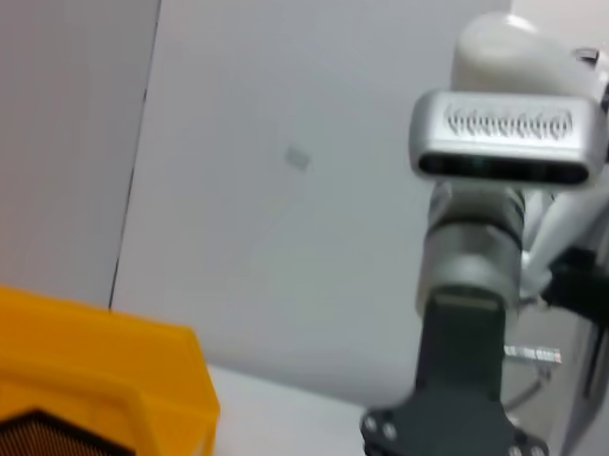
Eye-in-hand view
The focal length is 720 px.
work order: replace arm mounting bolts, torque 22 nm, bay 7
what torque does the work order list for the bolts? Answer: the work order lists a torque of 22 nm.
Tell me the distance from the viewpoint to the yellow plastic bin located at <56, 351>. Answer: ~22.2 in.
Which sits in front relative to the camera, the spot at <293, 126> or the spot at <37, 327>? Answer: The spot at <37, 327>.
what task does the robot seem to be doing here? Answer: it's hard to say for sure, but it may be working with a bin, though no item is being handled in view.
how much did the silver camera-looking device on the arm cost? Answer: i can't tell its price from a photo.
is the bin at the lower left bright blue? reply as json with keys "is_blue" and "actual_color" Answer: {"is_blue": false, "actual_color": "yellow-orange"}
